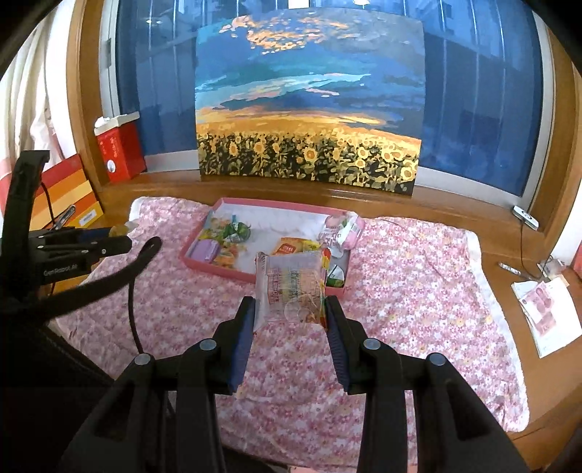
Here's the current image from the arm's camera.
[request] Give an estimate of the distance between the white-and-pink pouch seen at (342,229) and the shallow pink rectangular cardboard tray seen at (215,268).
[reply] 20.9 centimeters.
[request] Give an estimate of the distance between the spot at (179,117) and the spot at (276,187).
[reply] 43.4 centimeters.
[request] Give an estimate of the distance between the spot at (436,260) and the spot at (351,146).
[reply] 27.0 centimeters.
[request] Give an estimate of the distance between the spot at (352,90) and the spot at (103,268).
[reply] 61.8 centimeters.
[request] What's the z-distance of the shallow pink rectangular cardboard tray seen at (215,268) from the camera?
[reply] 34.2 centimeters.
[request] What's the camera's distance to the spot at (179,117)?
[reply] 55.2 centimeters.
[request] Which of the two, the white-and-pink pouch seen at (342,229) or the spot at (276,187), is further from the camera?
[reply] The spot at (276,187).
